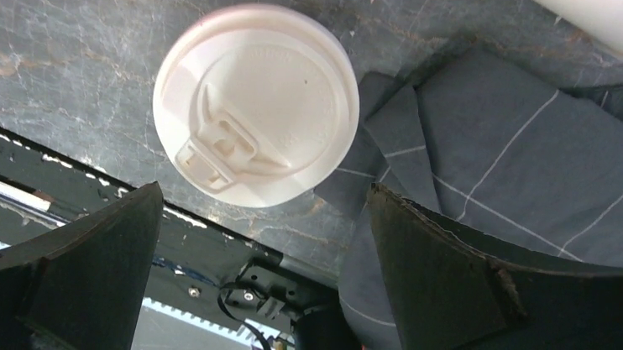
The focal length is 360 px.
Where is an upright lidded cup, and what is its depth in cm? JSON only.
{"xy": [255, 101], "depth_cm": 14.4}
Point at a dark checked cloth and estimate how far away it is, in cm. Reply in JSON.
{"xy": [494, 140], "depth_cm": 22.9}
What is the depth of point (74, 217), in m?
0.325
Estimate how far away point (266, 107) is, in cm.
14.6
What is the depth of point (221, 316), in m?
0.373
